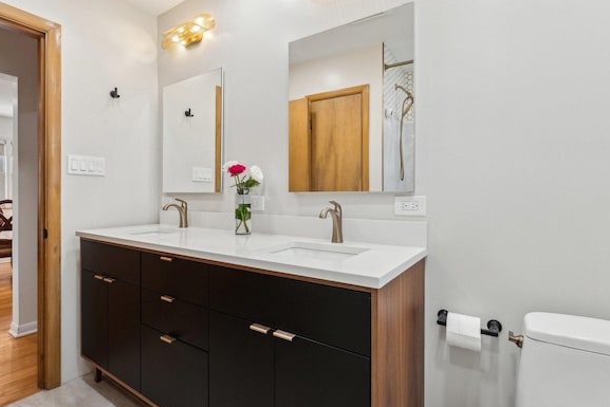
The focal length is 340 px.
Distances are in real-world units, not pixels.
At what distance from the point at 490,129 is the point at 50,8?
2.38 meters

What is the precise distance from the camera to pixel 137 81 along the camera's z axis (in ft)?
7.57

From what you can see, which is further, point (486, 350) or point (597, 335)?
point (486, 350)

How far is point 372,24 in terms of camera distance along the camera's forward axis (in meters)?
1.51

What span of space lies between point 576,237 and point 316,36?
4.50ft

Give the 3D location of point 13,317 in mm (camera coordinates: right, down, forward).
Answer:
(-2317, 905, 2598)

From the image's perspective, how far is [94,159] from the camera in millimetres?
2072

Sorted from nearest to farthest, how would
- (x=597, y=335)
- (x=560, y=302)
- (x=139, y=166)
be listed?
(x=597, y=335) < (x=560, y=302) < (x=139, y=166)

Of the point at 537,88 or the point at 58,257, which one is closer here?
the point at 537,88

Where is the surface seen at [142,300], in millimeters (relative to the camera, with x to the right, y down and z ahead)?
(-775, 462, 1574)

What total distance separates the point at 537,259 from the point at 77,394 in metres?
2.32

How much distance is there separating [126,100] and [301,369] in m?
2.09

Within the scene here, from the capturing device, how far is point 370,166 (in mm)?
1532

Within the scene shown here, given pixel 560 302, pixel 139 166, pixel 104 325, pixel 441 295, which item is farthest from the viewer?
pixel 139 166

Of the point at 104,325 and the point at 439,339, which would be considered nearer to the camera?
the point at 439,339

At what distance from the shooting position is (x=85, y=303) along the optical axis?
194 centimetres

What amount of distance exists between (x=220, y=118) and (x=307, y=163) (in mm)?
722

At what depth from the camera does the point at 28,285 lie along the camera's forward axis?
2578 millimetres

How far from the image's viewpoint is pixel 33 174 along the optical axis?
253 cm

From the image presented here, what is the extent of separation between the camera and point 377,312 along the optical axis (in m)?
0.92

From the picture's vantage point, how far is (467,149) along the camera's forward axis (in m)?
1.31

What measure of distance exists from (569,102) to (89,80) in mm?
2429

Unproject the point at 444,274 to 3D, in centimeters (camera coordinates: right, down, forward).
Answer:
(56, 28, 136)
